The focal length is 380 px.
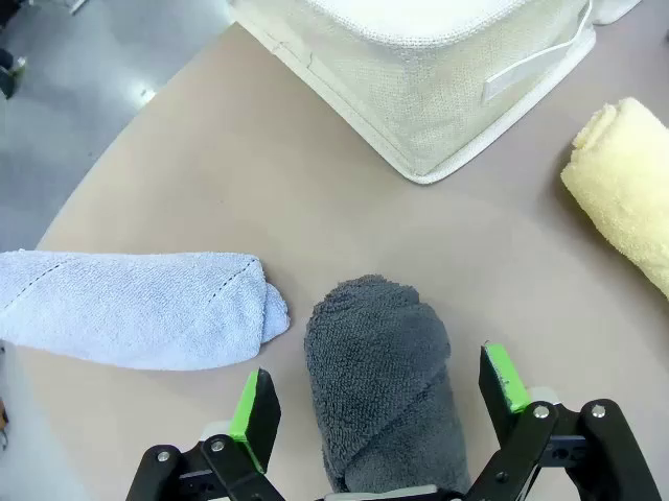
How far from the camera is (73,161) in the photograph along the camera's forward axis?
5.157 ft

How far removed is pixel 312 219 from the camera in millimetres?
265

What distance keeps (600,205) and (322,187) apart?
18.4 centimetres

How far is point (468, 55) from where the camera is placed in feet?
0.42

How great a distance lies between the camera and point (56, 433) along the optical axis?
30.9 centimetres

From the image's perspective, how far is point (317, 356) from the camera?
19.1 cm

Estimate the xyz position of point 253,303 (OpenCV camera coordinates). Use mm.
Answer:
(-50, 30, 232)

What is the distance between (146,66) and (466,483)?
197.1cm

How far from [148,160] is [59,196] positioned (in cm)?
177.9

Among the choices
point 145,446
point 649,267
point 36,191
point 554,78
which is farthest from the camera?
point 36,191

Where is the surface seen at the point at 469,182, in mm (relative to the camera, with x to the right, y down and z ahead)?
(93, -49, 242)

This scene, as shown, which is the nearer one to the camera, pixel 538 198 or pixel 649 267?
pixel 649 267

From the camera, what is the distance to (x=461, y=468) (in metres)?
0.18

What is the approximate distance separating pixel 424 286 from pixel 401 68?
5.79 inches

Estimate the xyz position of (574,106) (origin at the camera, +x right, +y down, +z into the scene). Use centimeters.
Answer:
(18.0, -11.1, 22.7)

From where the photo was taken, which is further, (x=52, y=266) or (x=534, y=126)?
(x=534, y=126)

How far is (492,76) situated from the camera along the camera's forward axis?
15.6cm

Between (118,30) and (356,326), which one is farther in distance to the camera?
(118,30)

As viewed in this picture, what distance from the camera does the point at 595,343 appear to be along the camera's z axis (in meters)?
0.21

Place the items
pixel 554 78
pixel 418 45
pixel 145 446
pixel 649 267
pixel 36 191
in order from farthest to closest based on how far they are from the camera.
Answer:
pixel 36 191 > pixel 145 446 > pixel 554 78 > pixel 649 267 > pixel 418 45

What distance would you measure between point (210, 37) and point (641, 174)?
5.752 feet

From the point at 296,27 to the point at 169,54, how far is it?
5.582 ft

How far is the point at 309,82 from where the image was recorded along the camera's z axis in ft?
0.90
